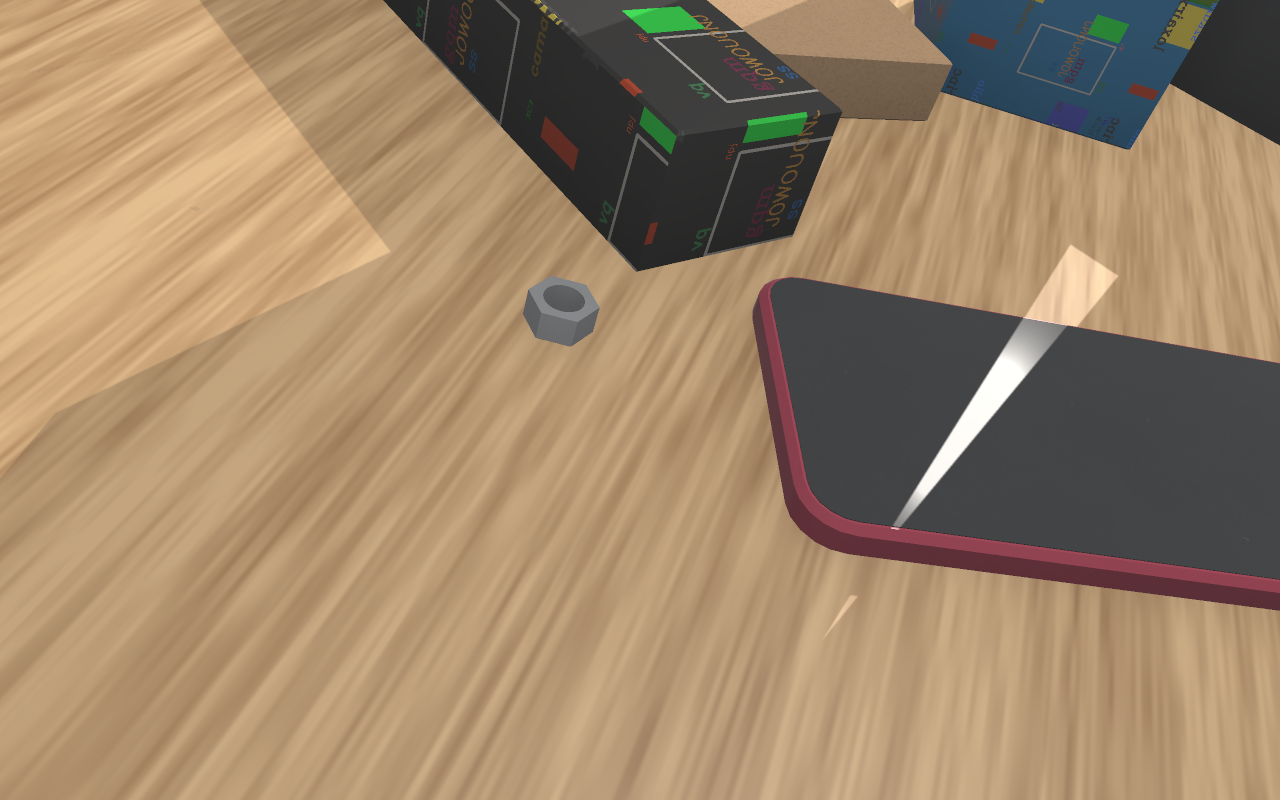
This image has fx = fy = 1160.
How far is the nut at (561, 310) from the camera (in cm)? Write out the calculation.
Physical size ≈ 1.4 cm
Endpoints: (525, 302), (595, 319)
Apparent size = sqrt((595 - 525)^2 + (319 - 302)^2) = 72 px
Depth = focal length * physical size / apparent size = 1160 * 1.4 / 72 = 22.6 cm
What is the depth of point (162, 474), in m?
0.187
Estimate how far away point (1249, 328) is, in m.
0.308
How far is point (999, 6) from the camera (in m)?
0.351
